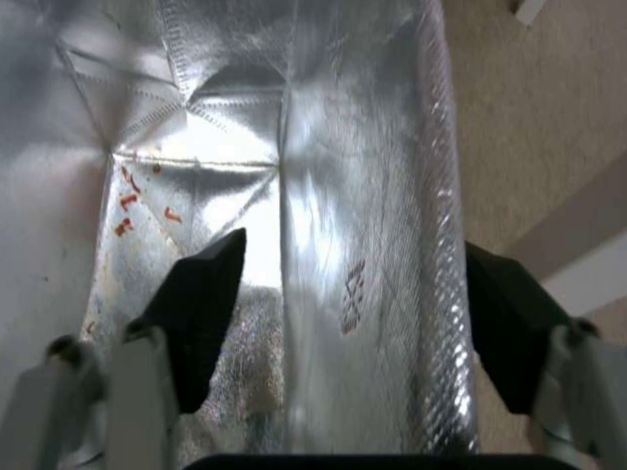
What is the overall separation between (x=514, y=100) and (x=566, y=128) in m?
0.082

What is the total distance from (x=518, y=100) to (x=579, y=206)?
0.392 metres

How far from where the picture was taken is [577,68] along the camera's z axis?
0.535 m

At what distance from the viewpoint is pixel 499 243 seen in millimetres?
378

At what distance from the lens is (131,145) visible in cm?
34.5

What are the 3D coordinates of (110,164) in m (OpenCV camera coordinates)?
(-0.222, -0.057, 0.345)

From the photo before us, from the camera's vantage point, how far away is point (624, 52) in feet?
1.879

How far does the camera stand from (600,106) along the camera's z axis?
1.656 ft

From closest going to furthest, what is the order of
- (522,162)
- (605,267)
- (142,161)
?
(605,267) < (142,161) < (522,162)

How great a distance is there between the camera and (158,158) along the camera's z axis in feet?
1.168

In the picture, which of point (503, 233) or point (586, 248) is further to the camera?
point (503, 233)

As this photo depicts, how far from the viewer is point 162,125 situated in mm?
321

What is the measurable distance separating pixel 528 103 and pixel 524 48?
4.07 inches

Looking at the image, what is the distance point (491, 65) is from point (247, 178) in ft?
1.368

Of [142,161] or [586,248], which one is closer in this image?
[586,248]

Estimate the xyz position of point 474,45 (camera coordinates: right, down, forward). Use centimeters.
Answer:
(26.2, -23.2, 51.6)

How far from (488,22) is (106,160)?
1.985 feet

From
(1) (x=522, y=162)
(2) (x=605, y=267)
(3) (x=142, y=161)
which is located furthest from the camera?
(1) (x=522, y=162)

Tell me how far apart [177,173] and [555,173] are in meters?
0.492

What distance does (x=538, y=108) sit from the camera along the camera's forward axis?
481 millimetres

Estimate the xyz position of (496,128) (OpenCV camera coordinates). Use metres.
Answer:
(0.260, -0.113, 0.451)

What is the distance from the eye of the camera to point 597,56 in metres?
0.557
